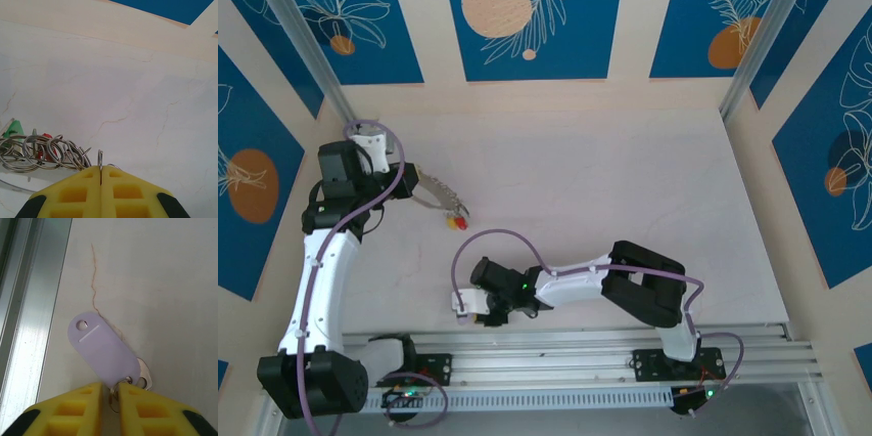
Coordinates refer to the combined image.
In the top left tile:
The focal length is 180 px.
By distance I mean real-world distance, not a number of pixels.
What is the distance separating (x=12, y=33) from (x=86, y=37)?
208 millimetres

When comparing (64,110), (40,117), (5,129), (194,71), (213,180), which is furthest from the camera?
(194,71)

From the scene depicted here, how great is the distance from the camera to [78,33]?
1.737ft

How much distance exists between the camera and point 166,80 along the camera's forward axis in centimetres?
61.6

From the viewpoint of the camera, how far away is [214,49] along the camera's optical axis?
74.0 centimetres

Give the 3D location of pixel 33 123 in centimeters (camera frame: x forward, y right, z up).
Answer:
(35.9, -15.5, -2.9)

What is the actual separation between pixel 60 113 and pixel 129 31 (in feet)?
1.15

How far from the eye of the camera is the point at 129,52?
0.60 m

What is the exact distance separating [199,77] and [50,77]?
0.58 m

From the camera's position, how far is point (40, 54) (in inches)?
17.44

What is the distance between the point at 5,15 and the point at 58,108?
282mm

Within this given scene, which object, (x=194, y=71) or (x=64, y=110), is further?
(x=194, y=71)

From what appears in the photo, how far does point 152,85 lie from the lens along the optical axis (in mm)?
573

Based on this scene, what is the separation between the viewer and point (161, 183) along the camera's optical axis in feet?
1.39

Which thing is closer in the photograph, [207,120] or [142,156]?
[142,156]

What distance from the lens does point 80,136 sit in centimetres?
39.0

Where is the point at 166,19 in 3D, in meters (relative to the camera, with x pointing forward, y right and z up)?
(0.554, 0.175, 0.274)
